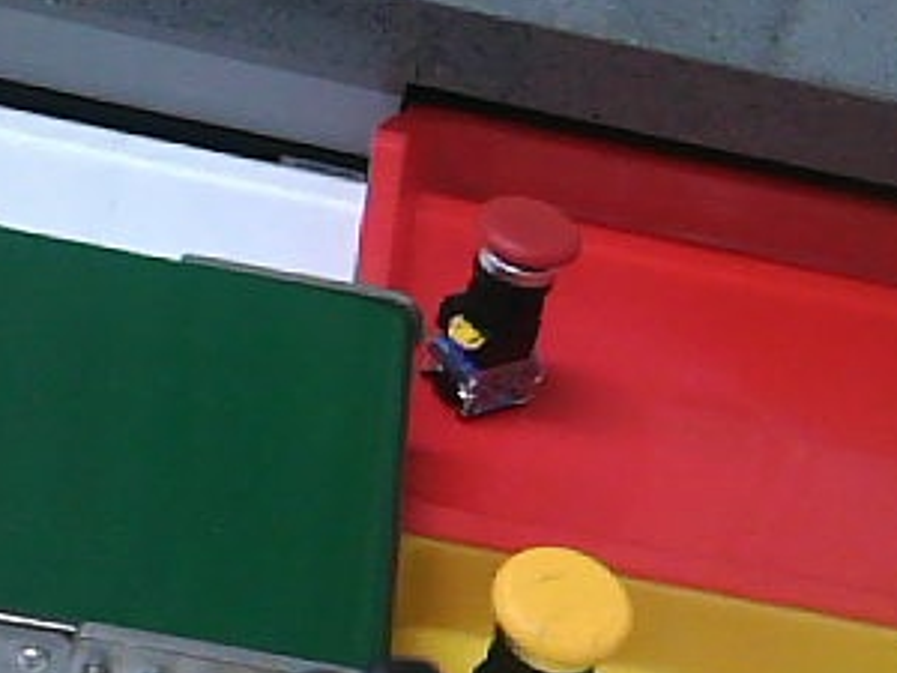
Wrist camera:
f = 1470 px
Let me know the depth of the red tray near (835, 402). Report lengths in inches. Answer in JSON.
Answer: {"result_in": 23.1}
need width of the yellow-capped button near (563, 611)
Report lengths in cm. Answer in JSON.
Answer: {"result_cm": 3.6}
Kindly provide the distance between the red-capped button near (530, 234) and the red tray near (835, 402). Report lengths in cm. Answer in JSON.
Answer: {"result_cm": 16.6}
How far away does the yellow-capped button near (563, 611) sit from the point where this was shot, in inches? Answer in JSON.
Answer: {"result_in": 15.0}
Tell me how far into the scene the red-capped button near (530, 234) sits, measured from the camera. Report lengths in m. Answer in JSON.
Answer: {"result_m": 0.502}
